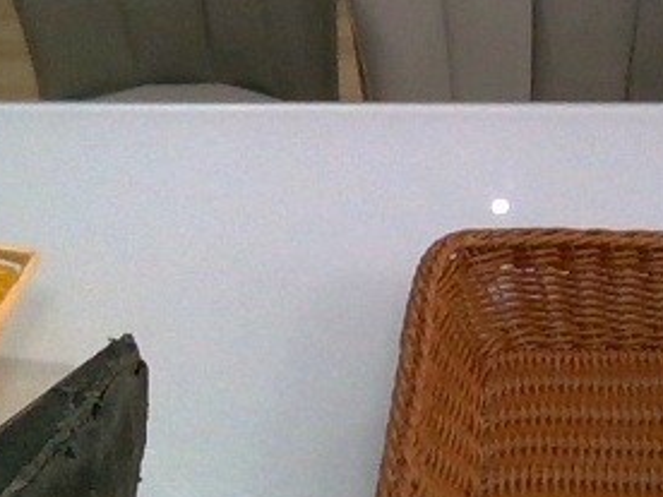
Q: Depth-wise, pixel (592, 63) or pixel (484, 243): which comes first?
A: pixel (484, 243)
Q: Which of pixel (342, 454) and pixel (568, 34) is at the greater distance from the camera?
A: pixel (568, 34)
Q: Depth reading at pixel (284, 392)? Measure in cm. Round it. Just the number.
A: 56
